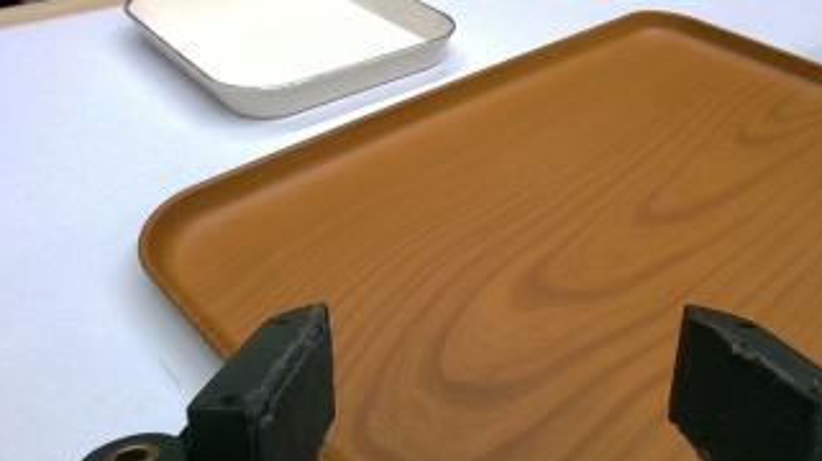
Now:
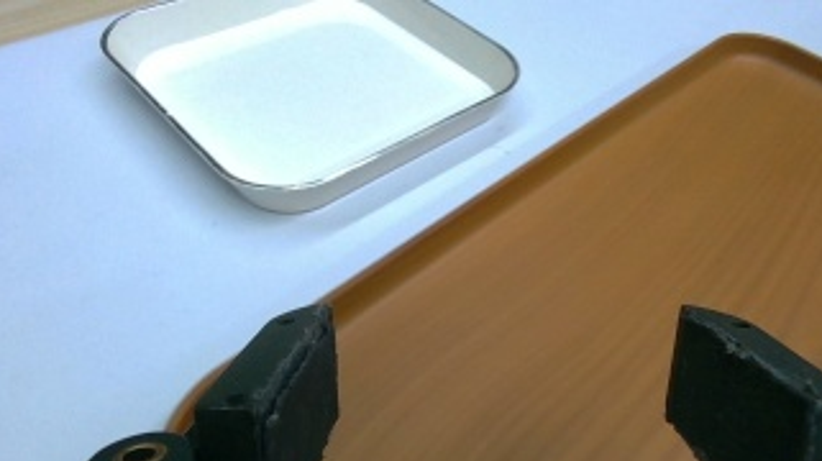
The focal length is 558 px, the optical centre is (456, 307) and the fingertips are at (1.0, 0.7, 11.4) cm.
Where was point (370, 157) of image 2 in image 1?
[330, 73]
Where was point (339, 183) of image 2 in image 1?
[304, 92]
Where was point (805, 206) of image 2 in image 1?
[689, 120]
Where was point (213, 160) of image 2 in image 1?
[201, 70]
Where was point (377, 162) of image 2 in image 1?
[336, 79]
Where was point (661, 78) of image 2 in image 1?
[576, 35]
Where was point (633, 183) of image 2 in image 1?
[543, 104]
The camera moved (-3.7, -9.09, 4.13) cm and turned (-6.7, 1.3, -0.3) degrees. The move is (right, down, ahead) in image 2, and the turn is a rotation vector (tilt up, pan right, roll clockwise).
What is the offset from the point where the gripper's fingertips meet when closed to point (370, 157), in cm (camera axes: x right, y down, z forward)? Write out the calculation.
In image 1: (330, 73)
Lens distortion: small
With the camera's turn undone = (330, 73) rotated by (6.7, -1.3, 0.3) degrees = (310, -10)
Disparity in y = -10 − 157 = -167 px
Pixels from centre = -10 − 307 = -317 px
Depth = (focal length × move down − pixels from centre × move ahead) / disparity = (558 × (-9.09) − (-317) × 4.13) / (-167) = (-5072.22 − (-1309.21)) / (-167) = -3763.01 / (-167) = 22.5 cm
Right of the camera = (x − centre x) × depth / focal length = (370 − 456) × 22.5 / 558 = -3.5 cm
Down from the camera = (y − centre y) × depth / focal length = (157 − 307) × 22.5 / 558 = -6.0 cm
Offset = (right, down, depth) − fingertips = (-3.5, -6.0, 22.5) − (1.0, 0.7, 11.4) = (-4.5, -6.7, 11.1) cm
Between the fingers? no
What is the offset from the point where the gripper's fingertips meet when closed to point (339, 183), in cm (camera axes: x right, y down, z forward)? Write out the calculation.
In image 1: (304, 92)
Lens distortion: small
With the camera's turn undone = (304, 92) rotated by (6.7, -1.3, 0.3) degrees = (283, 10)
Disparity in y = 10 − 183 = -173 px
Pixels from centre = 10 − 307 = -297 px
Depth = (focal length × move down − pixels from centre × move ahead) / disparity = (558 × (-9.09) − (-297) × 4.13) / (-173) = (-5072.22 − (-1226.61)) / (-173) = -3845.61 / (-173) = 22.2 cm
Right of the camera = (x − centre x) × depth / focal length = (339 − 456) × 22.2 / 558 = -4.7 cm
Down from the camera = (y − centre y) × depth / focal length = (183 − 307) × 22.2 / 558 = -4.9 cm
Offset = (right, down, depth) − fingertips = (-4.7, -4.9, 22.2) − (1.0, 0.7, 11.4) = (-5.7, -5.6, 10.8) cm
Between the fingers? no
